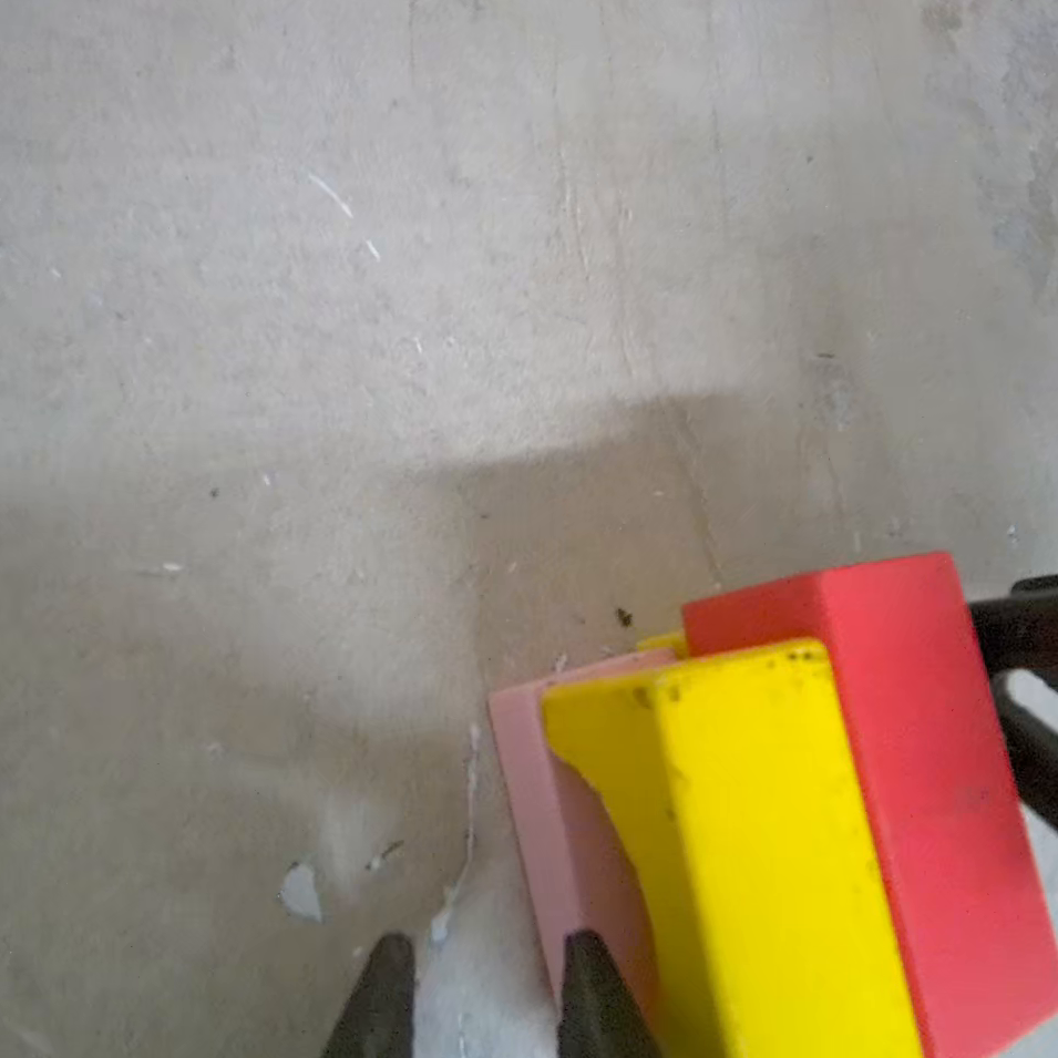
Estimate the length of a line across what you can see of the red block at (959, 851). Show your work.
Real size ≈ 6.4 cm
Opposite edges: (803, 575), (1052, 1016)
Size in pixels = √((1052 − 803)² + (1016 − 575)²) = 506 px
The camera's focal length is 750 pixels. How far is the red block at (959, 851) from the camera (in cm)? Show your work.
Distance = focal length × real size ÷ size in pixels = 750 × 6.4 ÷ 506 = 9.5 cm
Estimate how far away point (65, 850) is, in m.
0.10
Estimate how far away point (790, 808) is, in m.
0.09
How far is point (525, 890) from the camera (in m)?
0.12
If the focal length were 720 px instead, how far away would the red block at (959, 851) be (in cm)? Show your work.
Distance = focal length × real size ÷ size in pixels = 720 × 6.4 ÷ 506 = 9.1 cm
